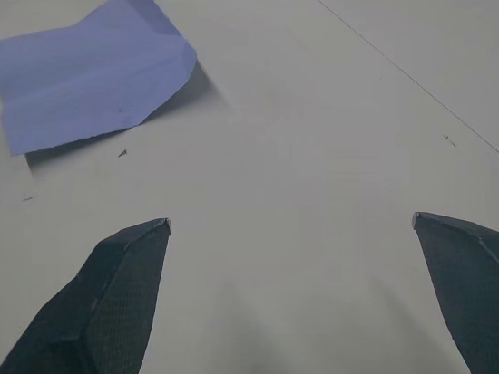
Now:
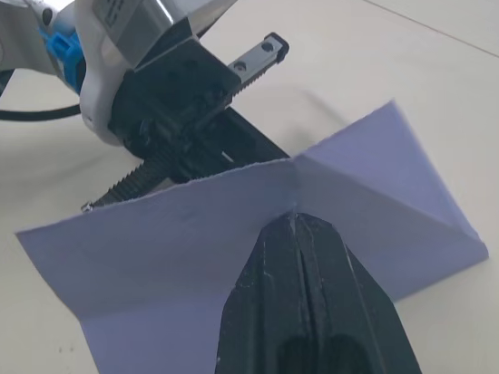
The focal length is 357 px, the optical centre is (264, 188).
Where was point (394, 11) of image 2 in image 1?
out of view
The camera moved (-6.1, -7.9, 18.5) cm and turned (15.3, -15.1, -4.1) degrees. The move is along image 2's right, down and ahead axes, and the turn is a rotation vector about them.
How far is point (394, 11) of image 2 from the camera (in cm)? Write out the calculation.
Same point in image 1: out of view, so can't triangulate
Depth by eye ≈ 34.7 cm
